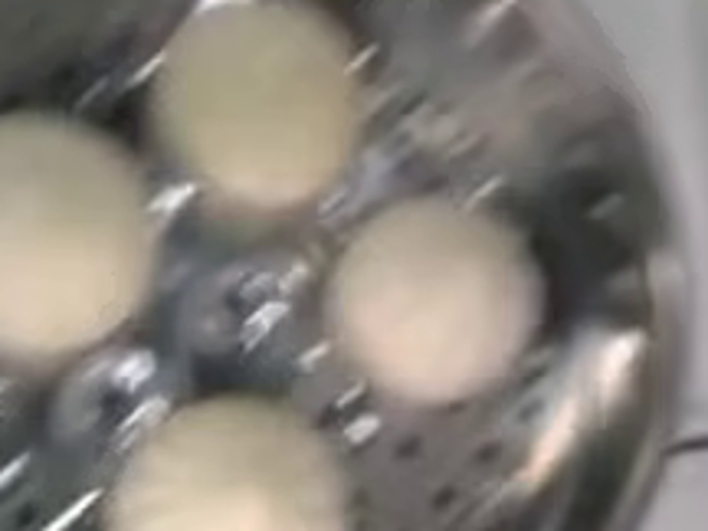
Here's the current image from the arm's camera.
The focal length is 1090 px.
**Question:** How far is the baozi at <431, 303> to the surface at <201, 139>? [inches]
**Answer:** 3.8 in

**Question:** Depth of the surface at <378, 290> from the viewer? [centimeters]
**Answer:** 38.8 cm

